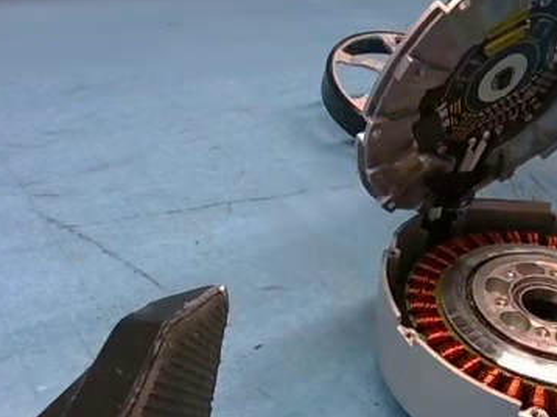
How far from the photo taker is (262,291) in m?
0.22

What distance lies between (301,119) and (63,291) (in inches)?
6.85

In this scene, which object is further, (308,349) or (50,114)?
(50,114)

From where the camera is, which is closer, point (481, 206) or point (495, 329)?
point (495, 329)

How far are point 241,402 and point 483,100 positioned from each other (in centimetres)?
10.9

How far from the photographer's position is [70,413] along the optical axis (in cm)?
7.0

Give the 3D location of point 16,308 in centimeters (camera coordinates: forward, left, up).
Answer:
(21.0, 8.4, -3.3)

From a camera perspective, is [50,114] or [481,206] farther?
[50,114]

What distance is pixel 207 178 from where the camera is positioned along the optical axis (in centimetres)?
28.9

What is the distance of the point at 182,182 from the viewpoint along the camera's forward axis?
0.932 feet

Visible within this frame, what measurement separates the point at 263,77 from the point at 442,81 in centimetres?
25.9

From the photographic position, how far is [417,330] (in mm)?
163

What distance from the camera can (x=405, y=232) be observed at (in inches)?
7.23

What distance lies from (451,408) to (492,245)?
6.4 centimetres

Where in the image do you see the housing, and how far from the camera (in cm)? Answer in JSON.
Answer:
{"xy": [531, 338], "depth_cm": 15.2}

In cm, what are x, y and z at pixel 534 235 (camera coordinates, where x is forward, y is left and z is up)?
(19.0, -8.2, -0.9)

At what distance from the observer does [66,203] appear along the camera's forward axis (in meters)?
0.27

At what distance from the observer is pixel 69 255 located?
0.773 ft
